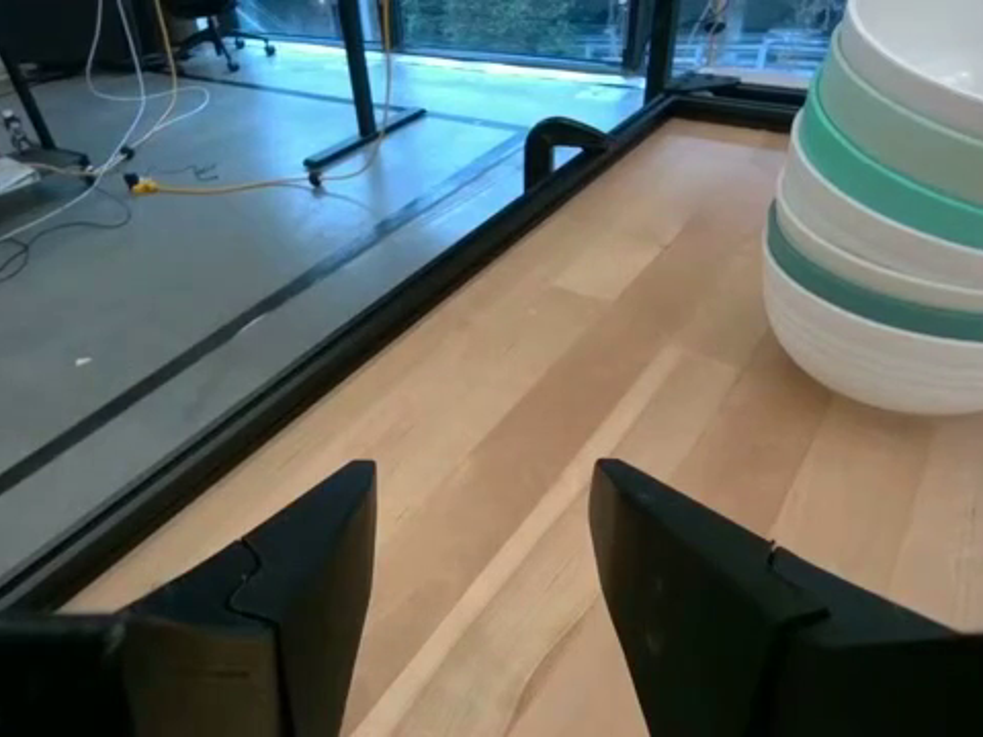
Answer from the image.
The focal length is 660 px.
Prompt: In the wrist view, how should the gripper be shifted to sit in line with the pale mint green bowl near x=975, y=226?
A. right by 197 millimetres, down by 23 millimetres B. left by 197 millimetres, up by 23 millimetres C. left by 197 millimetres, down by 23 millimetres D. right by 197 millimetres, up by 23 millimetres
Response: D

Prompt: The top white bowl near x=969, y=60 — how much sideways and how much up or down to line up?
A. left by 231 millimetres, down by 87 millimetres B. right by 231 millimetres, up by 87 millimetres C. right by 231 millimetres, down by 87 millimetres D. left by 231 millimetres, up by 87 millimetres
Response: B

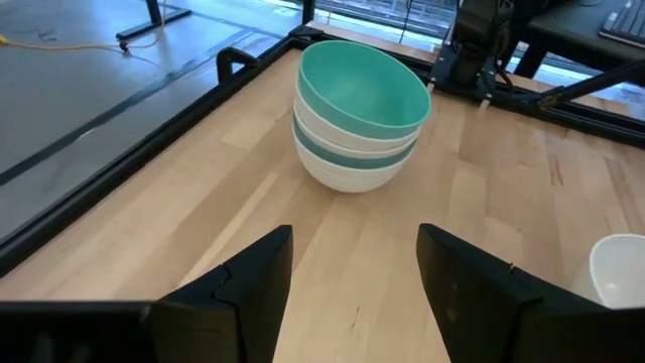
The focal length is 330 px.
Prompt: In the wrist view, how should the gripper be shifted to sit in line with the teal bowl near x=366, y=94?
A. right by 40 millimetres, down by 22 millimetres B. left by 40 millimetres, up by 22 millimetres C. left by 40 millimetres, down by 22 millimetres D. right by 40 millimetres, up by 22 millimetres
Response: D

